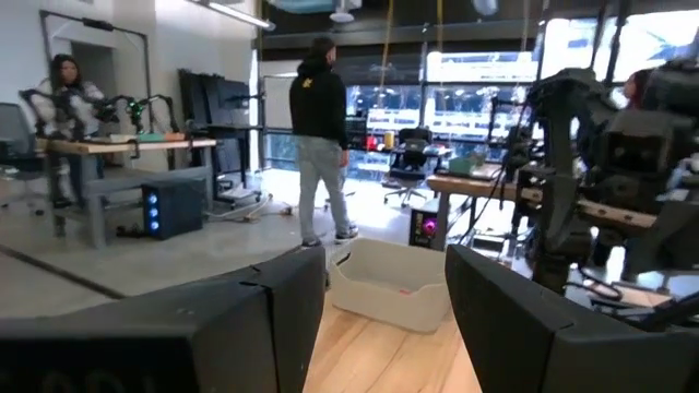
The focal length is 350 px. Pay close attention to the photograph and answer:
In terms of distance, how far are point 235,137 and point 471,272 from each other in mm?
4607

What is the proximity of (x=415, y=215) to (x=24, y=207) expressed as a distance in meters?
4.336

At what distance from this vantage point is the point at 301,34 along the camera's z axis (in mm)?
5187

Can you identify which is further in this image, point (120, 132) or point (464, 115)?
point (464, 115)

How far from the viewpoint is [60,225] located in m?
3.258

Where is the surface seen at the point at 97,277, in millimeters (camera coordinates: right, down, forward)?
(-1785, 547, 2443)

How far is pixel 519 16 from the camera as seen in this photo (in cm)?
417.9

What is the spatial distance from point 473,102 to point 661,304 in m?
4.270

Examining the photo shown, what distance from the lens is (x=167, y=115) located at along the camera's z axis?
12.966 feet

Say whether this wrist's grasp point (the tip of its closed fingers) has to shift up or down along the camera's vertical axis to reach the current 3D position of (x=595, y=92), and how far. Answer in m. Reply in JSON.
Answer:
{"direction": "up", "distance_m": 0.174}

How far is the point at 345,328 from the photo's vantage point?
528 mm

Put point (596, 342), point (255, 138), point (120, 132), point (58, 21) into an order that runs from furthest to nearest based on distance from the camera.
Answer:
point (255, 138) → point (58, 21) → point (120, 132) → point (596, 342)

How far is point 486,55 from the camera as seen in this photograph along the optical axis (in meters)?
4.371

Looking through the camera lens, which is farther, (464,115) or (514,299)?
(464,115)

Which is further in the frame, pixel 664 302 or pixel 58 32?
pixel 58 32

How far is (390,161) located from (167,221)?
2.685 meters

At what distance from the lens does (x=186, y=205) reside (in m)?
3.387

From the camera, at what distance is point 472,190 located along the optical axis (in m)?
1.898

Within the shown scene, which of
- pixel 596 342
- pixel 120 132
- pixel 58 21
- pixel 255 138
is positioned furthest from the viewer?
pixel 255 138

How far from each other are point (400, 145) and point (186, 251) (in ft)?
8.699

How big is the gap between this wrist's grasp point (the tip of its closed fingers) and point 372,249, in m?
0.569

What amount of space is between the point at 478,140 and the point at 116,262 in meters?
4.047

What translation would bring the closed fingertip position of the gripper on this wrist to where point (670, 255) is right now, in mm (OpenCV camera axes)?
(249, 27, 176)

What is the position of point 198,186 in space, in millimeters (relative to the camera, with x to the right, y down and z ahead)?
(-1529, -133, 3478)

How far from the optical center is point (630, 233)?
0.319 metres

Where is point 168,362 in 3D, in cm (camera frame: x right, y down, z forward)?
(-1.9, 1.7, 3.5)

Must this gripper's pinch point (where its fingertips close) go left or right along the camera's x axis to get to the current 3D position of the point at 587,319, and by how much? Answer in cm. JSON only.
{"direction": "right", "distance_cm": 3.1}
